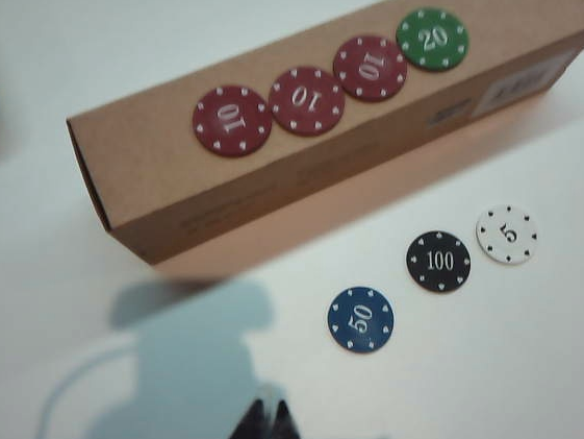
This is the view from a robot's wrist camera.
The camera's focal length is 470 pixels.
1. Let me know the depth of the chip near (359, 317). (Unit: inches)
10.8 inches from the camera.
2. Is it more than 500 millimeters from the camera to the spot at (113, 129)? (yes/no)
no
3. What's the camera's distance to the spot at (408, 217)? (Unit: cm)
29.5 centimeters.
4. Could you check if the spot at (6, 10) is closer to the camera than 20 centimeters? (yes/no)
no
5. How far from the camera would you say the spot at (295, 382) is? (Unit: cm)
Around 26.5 centimeters.
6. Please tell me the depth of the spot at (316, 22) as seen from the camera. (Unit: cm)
It's about 33.9 centimeters away.
